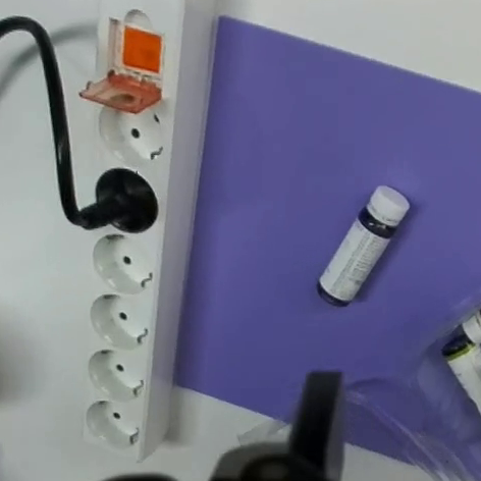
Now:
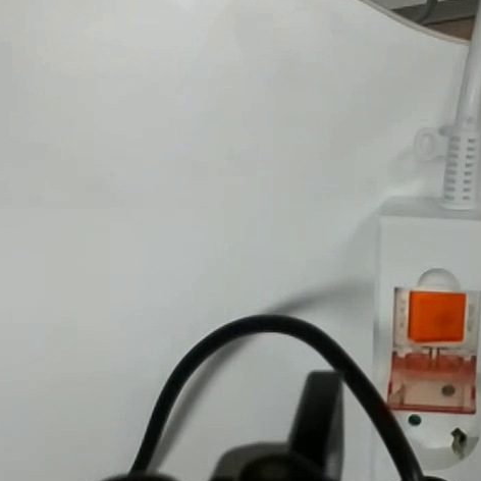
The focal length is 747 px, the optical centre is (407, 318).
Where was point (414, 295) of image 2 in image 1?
[127, 29]
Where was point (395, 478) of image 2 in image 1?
[108, 165]
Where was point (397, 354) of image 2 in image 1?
[114, 72]
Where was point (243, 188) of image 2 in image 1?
out of view
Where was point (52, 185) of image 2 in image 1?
out of view
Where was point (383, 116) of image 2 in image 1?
out of view
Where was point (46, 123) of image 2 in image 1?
out of view
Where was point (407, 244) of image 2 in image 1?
out of view
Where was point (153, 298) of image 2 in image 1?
out of view
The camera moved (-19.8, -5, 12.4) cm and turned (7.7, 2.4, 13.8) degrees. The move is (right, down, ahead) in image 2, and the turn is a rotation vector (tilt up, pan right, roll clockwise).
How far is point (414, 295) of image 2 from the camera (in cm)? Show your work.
Match in image 1: (127, 29)
Lens distortion: small
Corrected for the turn = (127, 29) rotated by (-7.7, -2.4, -13.8) degrees = (53, 210)
Shift in x = 53 - 414 = -361 px
Pixels from centre = 53 - 407 = -354 px
Depth = (focal length * move right - pixels from centre * move ahead) / shift = (747 * (-19.8) - (-354) * 12.4) / (-361) = (-14790.6 - (-4389.6)) / (-361) = -10401 / (-361) = 28.8 cm
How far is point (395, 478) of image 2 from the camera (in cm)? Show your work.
Match in image 1: (108, 165)
Lens distortion: small
Corrected for the turn = (108, 165) rotated by (-7.7, -2.4, -13.8) degrees = (59, 344)
Shift in x = 59 - 395 = -336 px
Pixels from centre = 59 - 407 = -348 px
Depth = (focal length * move right - pixels from centre * move ahead) / shift = (747 * (-19.8) - (-348) * 12.4) / (-336) = (-14790.6 - (-4315.2)) / (-336) = -10475.4 / (-336) = 31.2 cm
